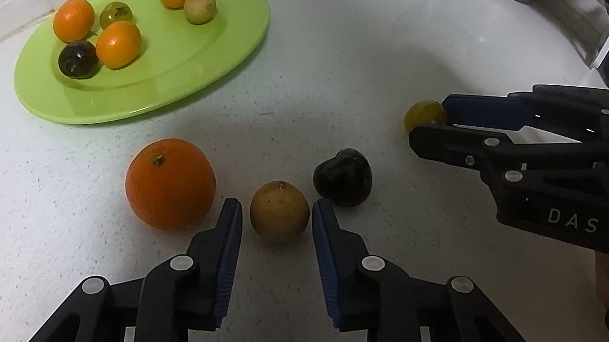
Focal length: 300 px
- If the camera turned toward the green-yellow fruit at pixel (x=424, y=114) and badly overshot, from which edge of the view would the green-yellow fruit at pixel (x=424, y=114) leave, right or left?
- Left
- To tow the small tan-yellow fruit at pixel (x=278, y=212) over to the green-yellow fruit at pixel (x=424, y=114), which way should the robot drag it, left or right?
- Right
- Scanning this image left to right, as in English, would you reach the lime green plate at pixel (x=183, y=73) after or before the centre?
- Before
